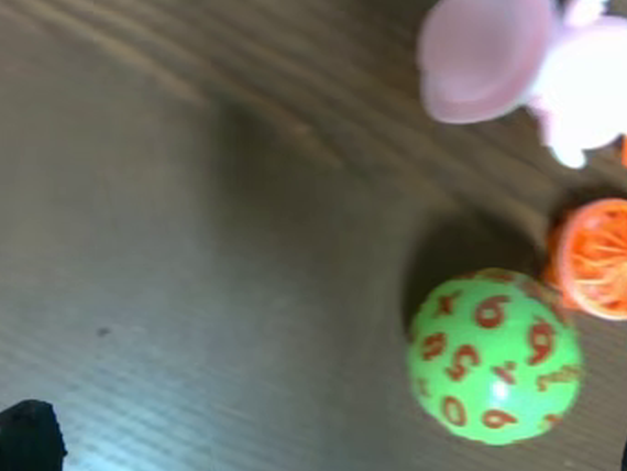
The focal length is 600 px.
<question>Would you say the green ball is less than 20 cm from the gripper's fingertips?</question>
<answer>yes</answer>
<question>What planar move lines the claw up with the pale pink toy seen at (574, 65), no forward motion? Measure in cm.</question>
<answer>Jog 10.0 cm to the right and 2.4 cm up.</answer>
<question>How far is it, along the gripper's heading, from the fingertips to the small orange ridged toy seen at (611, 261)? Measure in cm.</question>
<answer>Around 14.9 cm to go.</answer>
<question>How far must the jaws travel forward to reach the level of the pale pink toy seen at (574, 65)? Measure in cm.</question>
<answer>17.7 cm in the pointing direction.</answer>
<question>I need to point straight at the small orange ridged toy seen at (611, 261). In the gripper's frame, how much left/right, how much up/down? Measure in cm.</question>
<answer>The sideways and vertical offset from the gripper's axis to the small orange ridged toy seen at (611, 261) is 11.9 cm to the right and 5.3 cm down.</answer>
